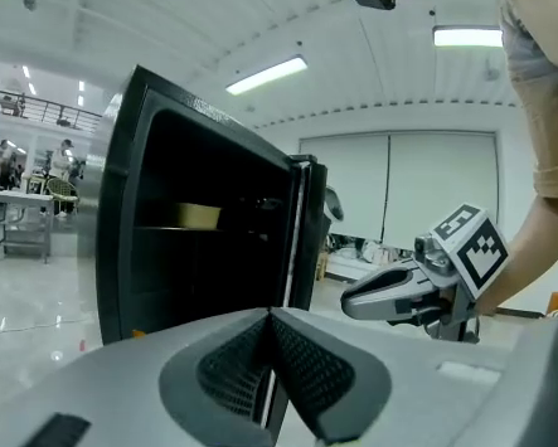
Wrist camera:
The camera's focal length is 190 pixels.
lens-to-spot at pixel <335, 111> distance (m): 3.08
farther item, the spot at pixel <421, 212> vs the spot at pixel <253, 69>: spot at pixel <421, 212>
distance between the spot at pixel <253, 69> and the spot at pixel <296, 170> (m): 2.69
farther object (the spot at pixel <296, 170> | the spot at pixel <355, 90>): spot at pixel <355, 90>
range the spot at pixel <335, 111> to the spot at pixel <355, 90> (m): 0.72
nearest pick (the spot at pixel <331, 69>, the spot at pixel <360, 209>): spot at pixel <331, 69>
